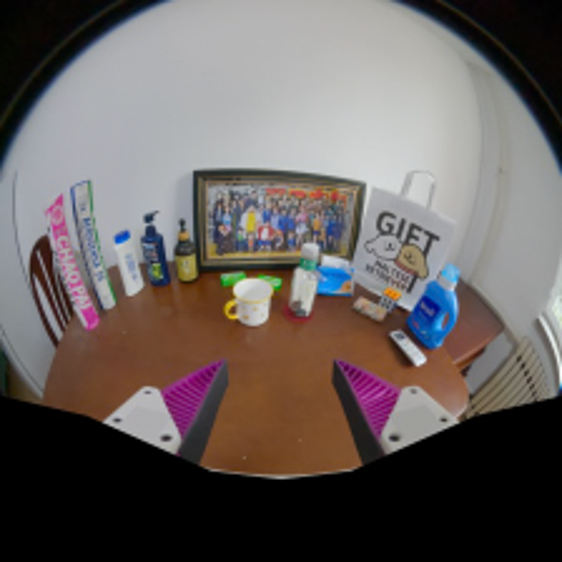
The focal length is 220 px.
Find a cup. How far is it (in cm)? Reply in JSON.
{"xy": [252, 302], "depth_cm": 49.5}
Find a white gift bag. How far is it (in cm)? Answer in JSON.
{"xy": [405, 244], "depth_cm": 59.8}
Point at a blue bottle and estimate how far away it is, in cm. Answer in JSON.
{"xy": [425, 319], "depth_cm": 52.2}
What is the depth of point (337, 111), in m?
0.582
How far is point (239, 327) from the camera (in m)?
0.540
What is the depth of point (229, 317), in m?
0.519
